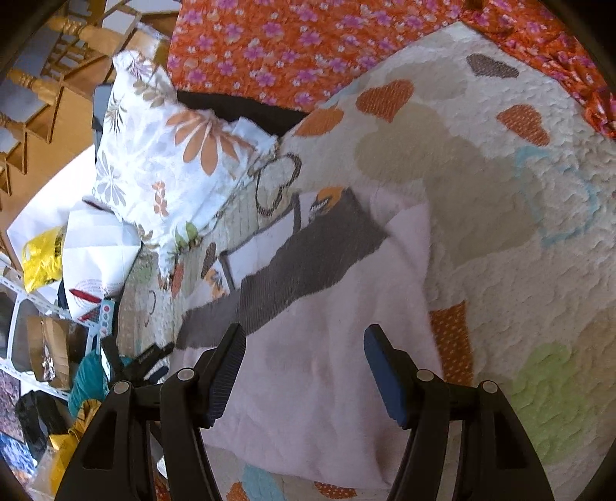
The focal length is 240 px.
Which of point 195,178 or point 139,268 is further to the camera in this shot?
point 139,268

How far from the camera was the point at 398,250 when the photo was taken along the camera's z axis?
0.555 feet

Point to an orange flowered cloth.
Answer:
(308, 42)

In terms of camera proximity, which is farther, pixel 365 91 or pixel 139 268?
pixel 139 268

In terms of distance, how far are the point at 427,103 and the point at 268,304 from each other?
298 millimetres

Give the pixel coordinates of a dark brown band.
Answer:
(308, 251)

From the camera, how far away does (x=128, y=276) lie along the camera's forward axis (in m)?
0.70

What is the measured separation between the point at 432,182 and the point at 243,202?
30.8cm

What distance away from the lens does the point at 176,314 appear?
0.47 meters

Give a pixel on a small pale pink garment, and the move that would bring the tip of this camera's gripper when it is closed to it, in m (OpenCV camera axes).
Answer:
(319,370), offset (0.011, 0.045, 0.042)

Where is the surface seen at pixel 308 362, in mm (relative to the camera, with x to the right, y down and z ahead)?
(3, 78, 181)

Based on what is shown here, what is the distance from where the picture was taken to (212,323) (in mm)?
328

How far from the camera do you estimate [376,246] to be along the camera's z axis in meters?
0.18

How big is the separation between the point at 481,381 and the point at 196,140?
0.48m

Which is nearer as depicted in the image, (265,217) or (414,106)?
(414,106)

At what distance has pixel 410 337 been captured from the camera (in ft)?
0.45

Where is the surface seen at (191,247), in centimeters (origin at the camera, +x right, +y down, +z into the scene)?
(-25.6, -4.0, 49.5)

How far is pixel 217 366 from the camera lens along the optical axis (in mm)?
75

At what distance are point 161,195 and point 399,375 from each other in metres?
0.51

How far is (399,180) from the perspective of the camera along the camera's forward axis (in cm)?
20.9

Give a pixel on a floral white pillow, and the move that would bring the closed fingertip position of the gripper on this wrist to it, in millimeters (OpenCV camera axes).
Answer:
(166,153), offset (-255, -241, 217)

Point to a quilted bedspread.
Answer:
(519, 251)
